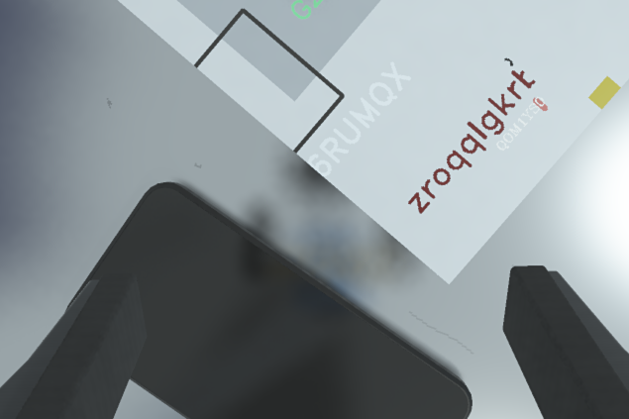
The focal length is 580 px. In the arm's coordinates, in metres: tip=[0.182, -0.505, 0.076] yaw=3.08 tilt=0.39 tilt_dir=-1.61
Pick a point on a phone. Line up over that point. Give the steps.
Phone: pixel (270, 343)
Where the gripper would land: (325, 236)
Gap right in the picture ≈ -0.021 m
Gap up in the picture ≈ -0.038 m
Picture right, in the arm's axes = (cos(yaw), sin(yaw)) = (cos(3.08), sin(3.08)) = (-0.998, 0.062)
Picture up, in the arm's axes = (-sin(yaw), cos(yaw)) = (-0.062, -0.998)
Move = gap right × picture right + gap up × picture up = -0.021 × (-0.998, 0.062) + (-0.038) × (-0.062, -0.998) = (0.023, 0.037) m
Goal = tip + move = (0.182, -0.505) + (0.023, 0.037) = (0.205, -0.468) m
Distance to move = √(0.023² + 0.037²) = 0.044 m
Lined up before the move (within 0.02 m)? 0.044 ≥ 0.02, so no
